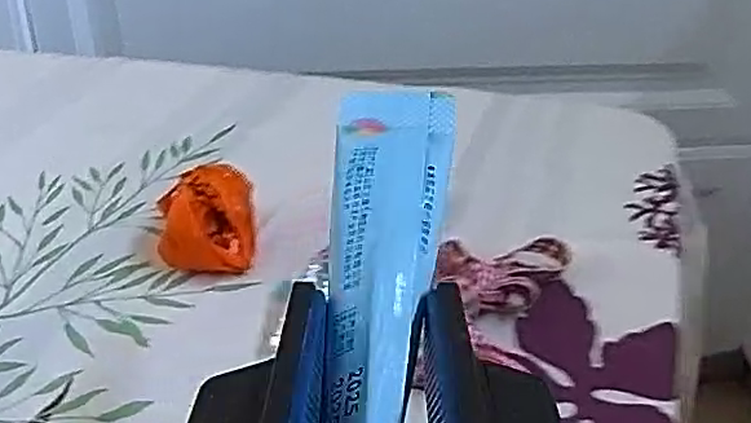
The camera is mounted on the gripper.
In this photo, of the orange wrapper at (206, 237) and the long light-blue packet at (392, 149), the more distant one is the orange wrapper.
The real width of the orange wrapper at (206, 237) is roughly 4 centimetres.
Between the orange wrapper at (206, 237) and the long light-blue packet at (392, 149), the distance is 19 centimetres.
